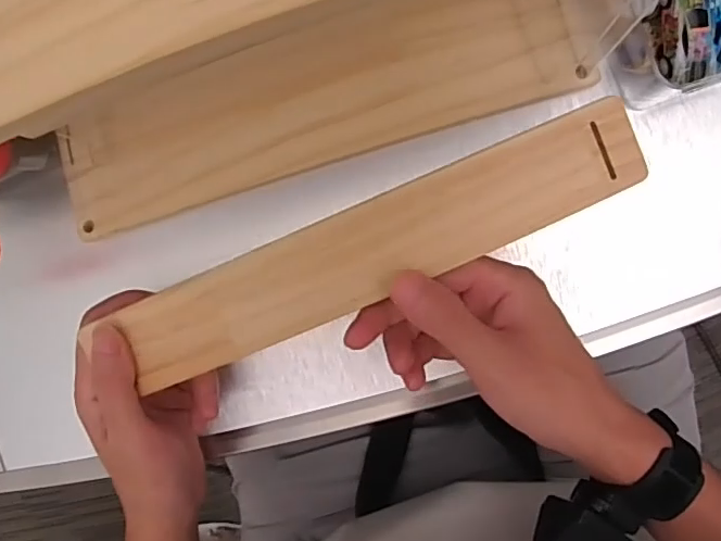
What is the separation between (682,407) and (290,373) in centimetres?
34.5

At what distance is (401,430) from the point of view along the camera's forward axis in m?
0.53

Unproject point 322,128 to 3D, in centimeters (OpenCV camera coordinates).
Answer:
(-2.1, -7.9, 36.6)

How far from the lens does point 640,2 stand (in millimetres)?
307

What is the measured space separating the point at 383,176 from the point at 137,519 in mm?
239

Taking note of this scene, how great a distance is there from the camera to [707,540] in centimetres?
30.2

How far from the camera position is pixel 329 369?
38.3 cm

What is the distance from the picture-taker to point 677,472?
299 millimetres

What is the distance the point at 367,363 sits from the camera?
381 mm

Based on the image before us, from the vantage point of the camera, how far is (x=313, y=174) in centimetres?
37.5

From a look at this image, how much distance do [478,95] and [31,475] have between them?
388 millimetres

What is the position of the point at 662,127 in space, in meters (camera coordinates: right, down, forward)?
(0.174, -0.080, 0.351)

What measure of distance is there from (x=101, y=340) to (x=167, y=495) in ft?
0.29

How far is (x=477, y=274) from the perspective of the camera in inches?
12.40

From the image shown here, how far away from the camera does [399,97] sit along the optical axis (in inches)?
14.10

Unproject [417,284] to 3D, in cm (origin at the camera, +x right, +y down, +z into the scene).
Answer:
(2.5, 0.6, 29.5)

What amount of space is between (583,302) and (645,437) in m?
0.09
